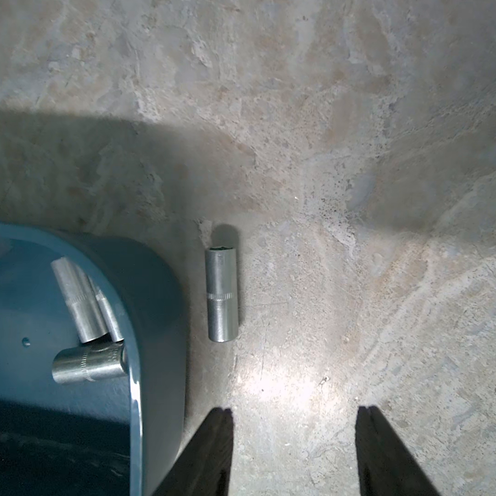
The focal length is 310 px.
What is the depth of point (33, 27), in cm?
17.0
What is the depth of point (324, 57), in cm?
15.4
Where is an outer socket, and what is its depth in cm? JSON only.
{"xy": [222, 282], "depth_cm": 17.0}
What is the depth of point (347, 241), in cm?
16.5
